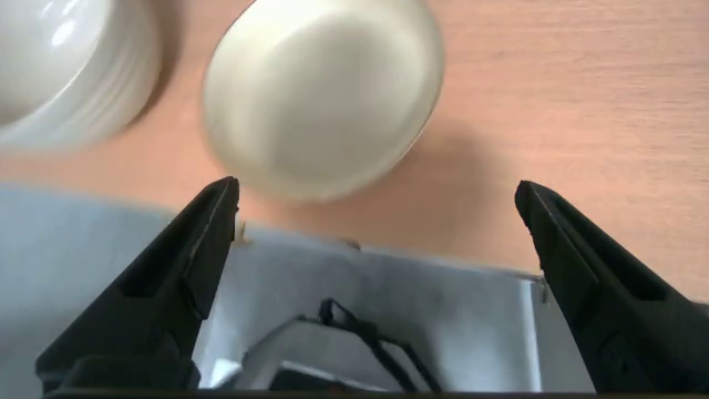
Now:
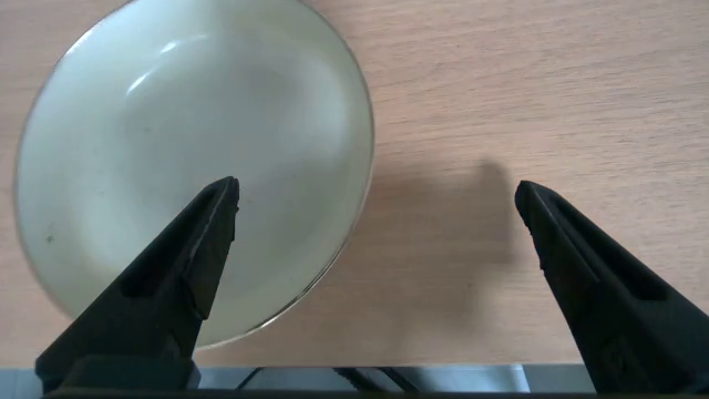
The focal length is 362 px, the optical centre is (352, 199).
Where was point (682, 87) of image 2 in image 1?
[691, 93]
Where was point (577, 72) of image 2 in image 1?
[607, 71]
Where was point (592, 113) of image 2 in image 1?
[611, 103]
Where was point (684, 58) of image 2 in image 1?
[699, 71]
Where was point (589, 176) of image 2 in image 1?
[597, 147]
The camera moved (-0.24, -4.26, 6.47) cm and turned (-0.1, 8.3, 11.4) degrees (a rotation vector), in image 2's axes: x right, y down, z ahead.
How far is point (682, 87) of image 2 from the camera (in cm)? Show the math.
In image 1: (691, 93)
Lens distortion: small
Corrected for the turn = (691, 93) rotated by (0.1, -8.3, -11.4) degrees = (581, 51)
Parallax in x = 581 - 682 = -101 px
Pixels from centre = 581 - 352 = 229 px
Depth = (focal length × move right - pixels from centre × move ahead) / parallax = (362 × (-0.24) - 229 × 6.47) / (-101) = (-86.88 - 1481.63) / (-101) = -1568.51 / (-101) = 15.5 cm
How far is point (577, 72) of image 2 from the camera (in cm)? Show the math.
In image 1: (607, 71)
Lens distortion: small
Corrected for the turn = (607, 71) rotated by (0.1, -8.3, -11.4) degrees = (509, 41)
Parallax in x = 509 - 577 = -68 px
Pixels from centre = 509 - 352 = 157 px
Depth = (focal length × move right - pixels from centre × move ahead) / parallax = (362 × (-0.24) - 157 × 6.47) / (-68) = (-86.88 - 1015.79) / (-68) = -1102.67 / (-68) = 16.2 cm
